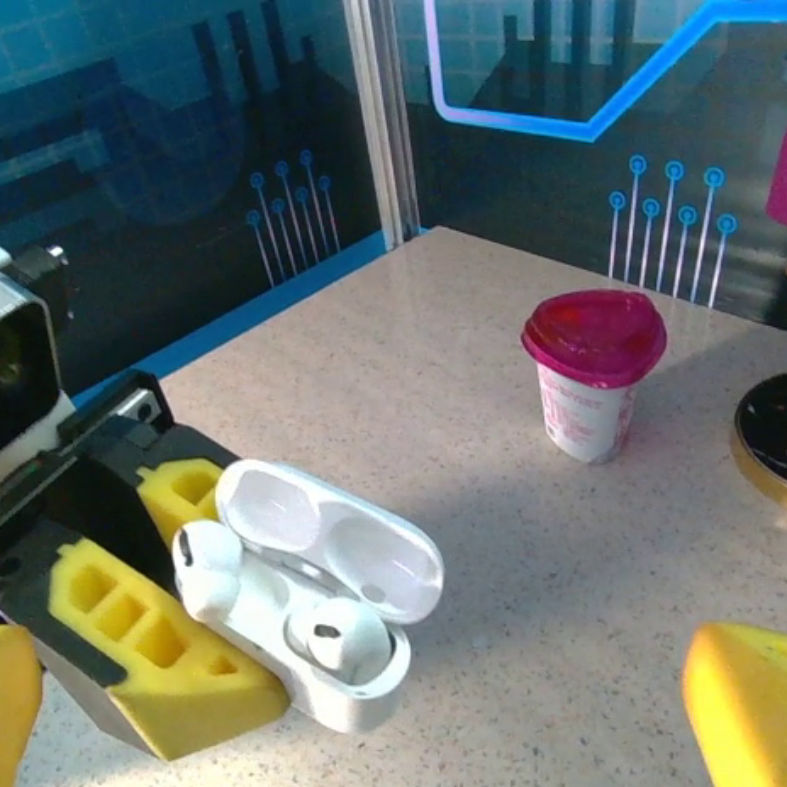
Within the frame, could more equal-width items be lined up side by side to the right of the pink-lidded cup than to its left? no
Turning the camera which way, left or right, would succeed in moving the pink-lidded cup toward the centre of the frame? right
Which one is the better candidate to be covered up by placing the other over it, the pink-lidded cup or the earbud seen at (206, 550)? the earbud
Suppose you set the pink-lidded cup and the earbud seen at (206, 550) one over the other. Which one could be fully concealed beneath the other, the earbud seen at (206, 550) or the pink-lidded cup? the earbud
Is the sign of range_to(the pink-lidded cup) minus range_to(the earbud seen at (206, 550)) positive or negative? positive
